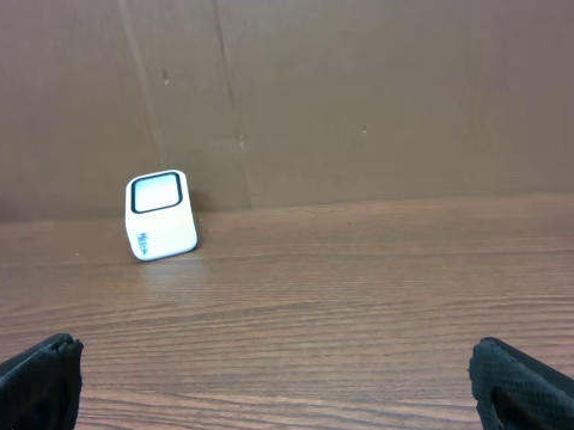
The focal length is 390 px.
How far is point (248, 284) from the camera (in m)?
0.45
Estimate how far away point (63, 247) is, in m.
0.62
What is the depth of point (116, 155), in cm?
66.9
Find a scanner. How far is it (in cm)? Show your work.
Location: (162, 214)
Endpoints: (124, 222), (191, 208)
Size in pixels = √((191 - 124)² + (222 - 208)²) = 68 px
Real size ≈ 9.0 cm
Depth = focal length · real size / size in pixels = 390 · 9.0 / 68 = 51.6 cm
